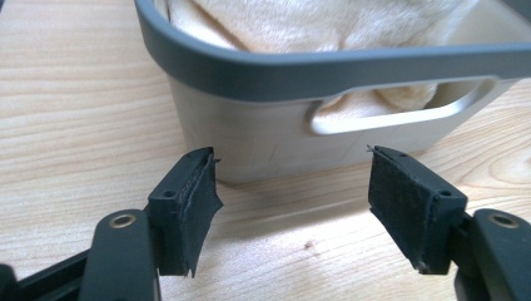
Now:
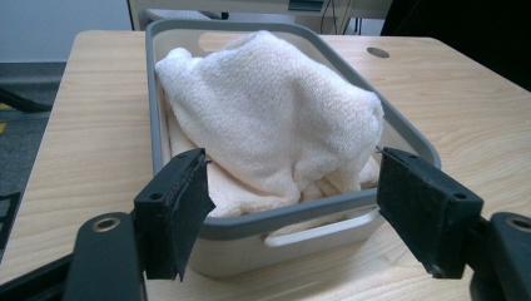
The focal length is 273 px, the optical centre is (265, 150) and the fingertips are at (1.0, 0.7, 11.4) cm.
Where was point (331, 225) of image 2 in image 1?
[399, 114]
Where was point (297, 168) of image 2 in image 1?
[347, 43]
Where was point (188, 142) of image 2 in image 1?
[194, 8]
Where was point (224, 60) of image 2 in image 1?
out of view
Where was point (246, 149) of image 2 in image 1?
[279, 5]
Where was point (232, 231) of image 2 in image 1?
[266, 80]
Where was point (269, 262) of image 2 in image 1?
[304, 168]
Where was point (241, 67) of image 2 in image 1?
out of view
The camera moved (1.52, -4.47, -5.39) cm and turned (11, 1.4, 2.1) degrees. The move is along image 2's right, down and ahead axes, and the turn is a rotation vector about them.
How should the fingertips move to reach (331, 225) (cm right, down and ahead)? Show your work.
Same point in image 1: (399, 114)
Lens distortion: small
Corrected for the turn = (399, 114) rotated by (-11, -1.4, -2.1) degrees = (389, 162)
Shift in y = 162 − 225 = -63 px
Pixels from centre = 162 − 150 = 12 px
Depth = (focal length × move down − pixels from centre × move ahead) ÷ shift = (273 × (-4.47) − 12 × (-5.39)) ÷ (-63) = (-1220.31 − (-64.68)) ÷ (-63) = -1155.63 ÷ (-63) = 18.3 cm
Right of the camera = (x − centre x) × depth ÷ focal length = (331 − 265) × 18.3 ÷ 273 = 4.4 cm
Down from the camera = (y − centre y) × depth ÷ focal length = (225 − 150) × 18.3 ÷ 273 = 5.0 cm
Offset = (right, down, depth) − fingertips = (4.4, 5.0, 18.3) − (1.0, 0.7, 11.4) = (3.4, 4.3, 6.9) cm
Would closing now pinch that exact spot? no
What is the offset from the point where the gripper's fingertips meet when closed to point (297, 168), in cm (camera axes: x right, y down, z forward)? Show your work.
Same point in image 1: (347, 43)
Lens distortion: small
Corrected for the turn = (347, 43) rotated by (-11, -1.4, -2.1) degrees = (333, 98)
Shift in y = 98 − 168 = -70 px
Pixels from centre = 98 − 150 = -52 px
Depth = (focal length × move down − pixels from centre × move ahead) ÷ shift = (273 × (-4.47) − (-52) × (-5.39)) ÷ (-70) = (-1220.31 − 280.28) ÷ (-70) = -1500.59 ÷ (-70) = 21.4 cm
Right of the camera = (x − centre x) × depth ÷ focal length = (297 − 265) × 21.4 ÷ 273 = 2.5 cm
Down from the camera = (y − centre y) × depth ÷ focal length = (168 − 150) × 21.4 ÷ 273 = 1.4 cm
Offset = (right, down, depth) − fingertips = (2.5, 1.4, 21.4) − (1.0, 0.7, 11.4) = (1.5, 0.7, 10.0) cm
Would closing now pinch that exact spot? no
